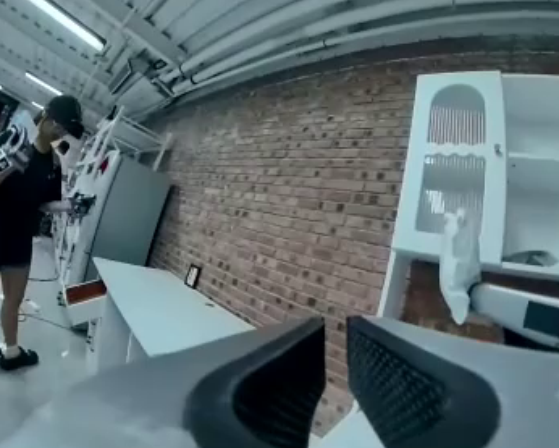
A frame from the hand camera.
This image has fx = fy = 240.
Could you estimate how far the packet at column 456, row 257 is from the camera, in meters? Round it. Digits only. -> 0.16
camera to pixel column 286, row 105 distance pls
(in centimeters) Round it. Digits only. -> 153
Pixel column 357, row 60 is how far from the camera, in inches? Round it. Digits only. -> 49
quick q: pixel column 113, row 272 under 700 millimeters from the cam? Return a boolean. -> False
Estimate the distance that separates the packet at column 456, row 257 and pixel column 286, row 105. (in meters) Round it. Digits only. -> 1.60
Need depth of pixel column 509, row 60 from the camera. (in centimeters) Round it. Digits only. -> 68
